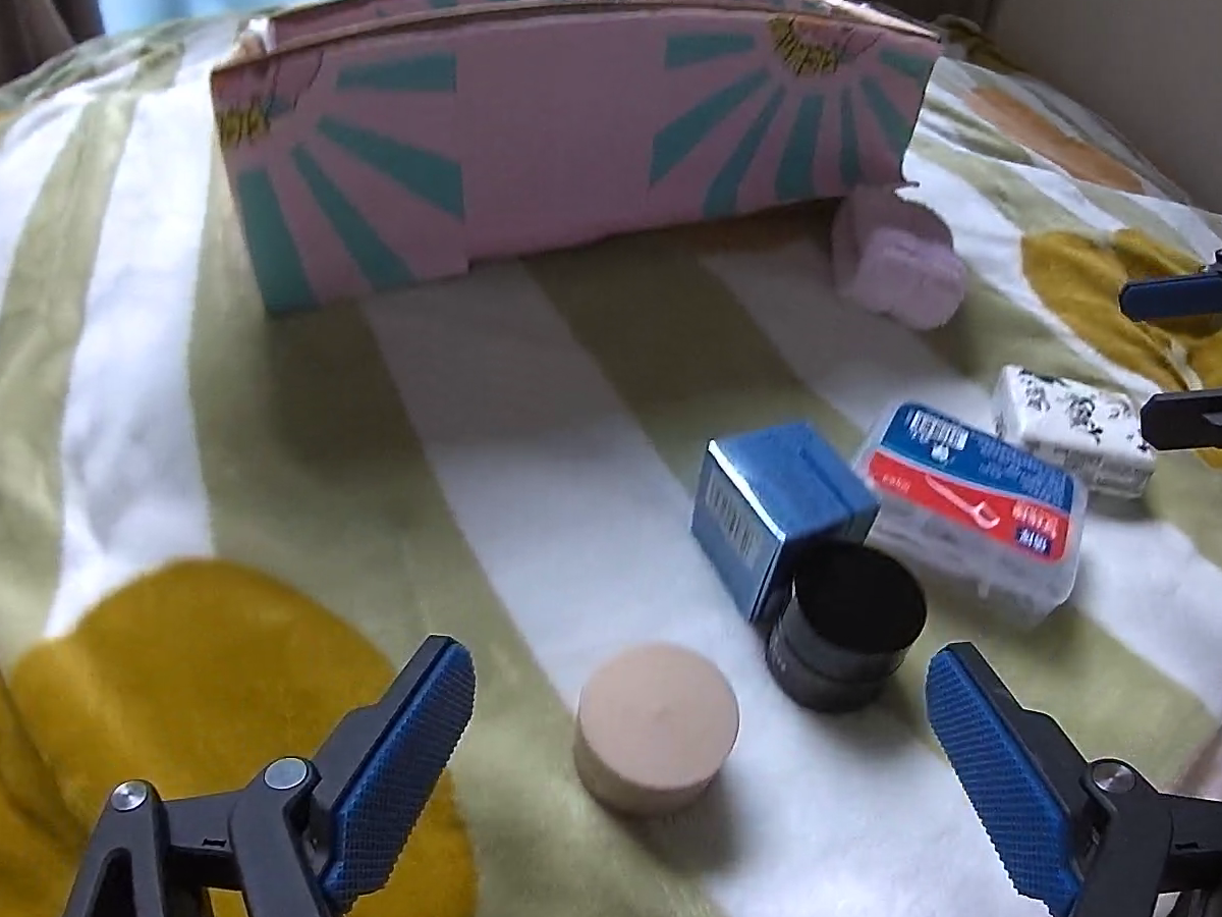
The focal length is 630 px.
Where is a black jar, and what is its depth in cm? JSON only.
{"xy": [850, 636], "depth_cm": 13.8}
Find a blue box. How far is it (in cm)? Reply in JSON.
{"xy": [778, 511], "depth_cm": 15.3}
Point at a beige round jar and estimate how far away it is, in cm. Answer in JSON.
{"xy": [657, 727], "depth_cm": 11.6}
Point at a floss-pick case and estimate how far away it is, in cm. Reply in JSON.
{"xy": [983, 506], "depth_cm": 17.2}
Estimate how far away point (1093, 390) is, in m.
0.218
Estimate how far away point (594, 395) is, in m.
0.206
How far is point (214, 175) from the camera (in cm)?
23.7
